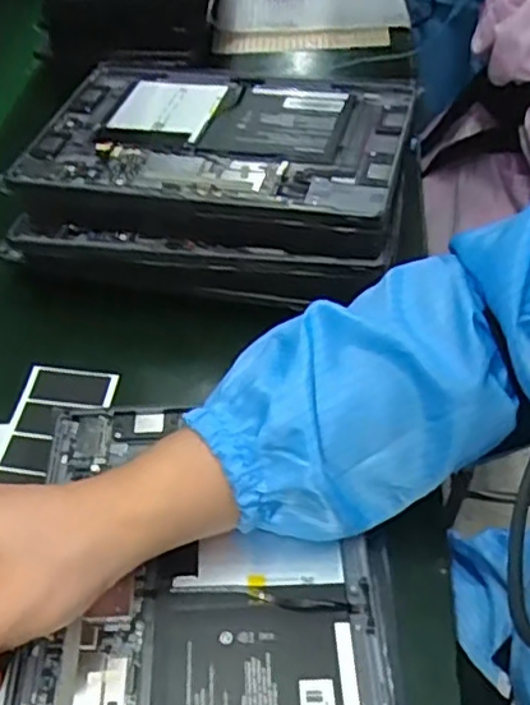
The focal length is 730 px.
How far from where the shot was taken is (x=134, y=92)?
1.923 ft

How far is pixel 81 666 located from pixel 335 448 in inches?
6.02

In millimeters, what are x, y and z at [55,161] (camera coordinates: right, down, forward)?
(-148, -134, 517)

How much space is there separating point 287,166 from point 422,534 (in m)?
0.254

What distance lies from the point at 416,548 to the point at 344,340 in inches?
4.87

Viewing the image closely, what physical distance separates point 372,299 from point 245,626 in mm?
165

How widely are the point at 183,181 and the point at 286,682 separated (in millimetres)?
318

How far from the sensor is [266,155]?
506mm

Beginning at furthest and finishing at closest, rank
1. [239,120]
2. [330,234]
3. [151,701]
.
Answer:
[239,120] → [330,234] → [151,701]

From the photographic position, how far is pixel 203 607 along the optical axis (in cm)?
33.5

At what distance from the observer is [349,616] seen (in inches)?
13.09

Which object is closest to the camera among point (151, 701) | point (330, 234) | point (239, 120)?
point (151, 701)

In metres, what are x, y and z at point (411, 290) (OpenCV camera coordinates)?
(0.070, -0.029, 0.355)

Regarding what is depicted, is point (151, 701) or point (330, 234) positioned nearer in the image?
point (151, 701)

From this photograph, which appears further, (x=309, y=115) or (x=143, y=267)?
(x=309, y=115)

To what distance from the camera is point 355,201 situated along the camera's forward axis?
461mm

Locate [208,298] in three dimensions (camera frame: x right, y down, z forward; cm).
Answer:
(-3.8, -3.6, 49.7)

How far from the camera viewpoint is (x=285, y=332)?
1.217ft

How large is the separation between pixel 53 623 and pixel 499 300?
0.237m

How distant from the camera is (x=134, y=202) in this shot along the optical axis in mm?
483

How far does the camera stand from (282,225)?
17.98 inches

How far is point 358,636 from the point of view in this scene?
327 millimetres

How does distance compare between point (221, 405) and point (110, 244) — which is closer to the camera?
point (221, 405)
